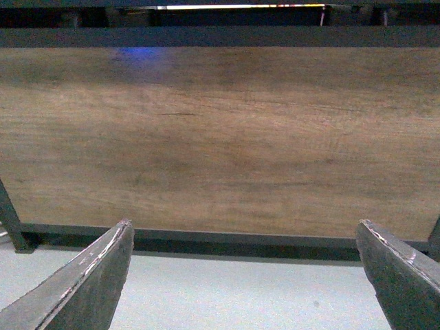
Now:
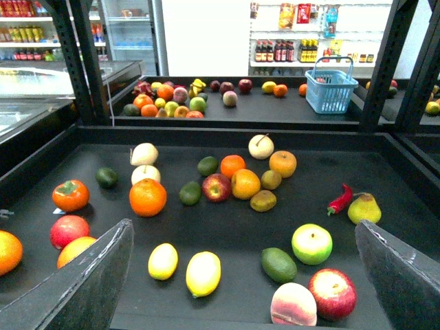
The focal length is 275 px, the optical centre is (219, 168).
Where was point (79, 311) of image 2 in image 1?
on the gripper
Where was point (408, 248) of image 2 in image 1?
on the gripper
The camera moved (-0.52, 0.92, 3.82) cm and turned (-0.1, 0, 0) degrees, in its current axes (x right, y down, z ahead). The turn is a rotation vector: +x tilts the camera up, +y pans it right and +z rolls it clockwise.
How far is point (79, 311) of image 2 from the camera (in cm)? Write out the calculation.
Same point in image 1: it moves with the camera, so can't triangulate
Estimated depth ≈ 6.9 cm
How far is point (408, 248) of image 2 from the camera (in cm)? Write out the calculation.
Same point in image 1: it moves with the camera, so can't triangulate
Estimated depth ≈ 8.1 cm
